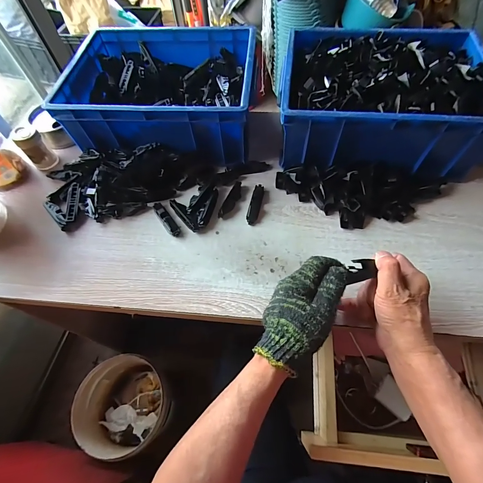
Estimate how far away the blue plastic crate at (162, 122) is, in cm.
55.9
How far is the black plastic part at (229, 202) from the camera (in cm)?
49.6
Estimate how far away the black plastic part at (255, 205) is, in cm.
49.7
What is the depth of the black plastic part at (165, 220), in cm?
48.7
